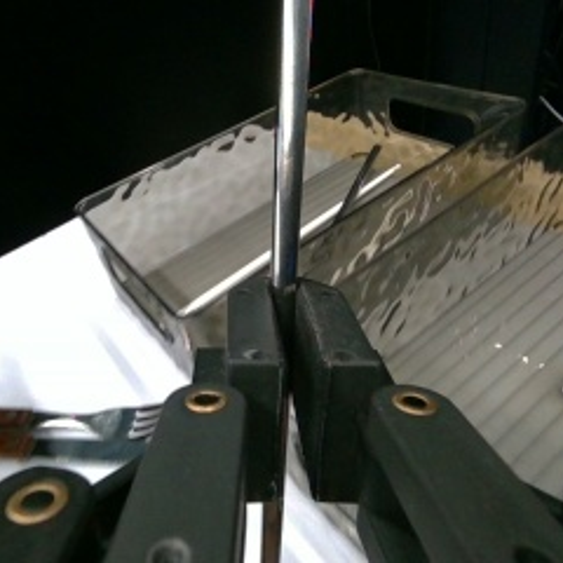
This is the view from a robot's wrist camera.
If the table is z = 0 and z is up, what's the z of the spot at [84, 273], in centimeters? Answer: 0.0 centimeters
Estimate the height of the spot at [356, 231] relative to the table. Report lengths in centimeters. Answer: 6.4 centimeters
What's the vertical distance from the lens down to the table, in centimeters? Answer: 22.9 centimeters
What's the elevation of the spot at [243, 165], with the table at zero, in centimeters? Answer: 4.4 centimeters
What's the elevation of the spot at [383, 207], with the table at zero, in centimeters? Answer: 6.7 centimeters
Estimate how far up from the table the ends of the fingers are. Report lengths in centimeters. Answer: 15.2 centimeters
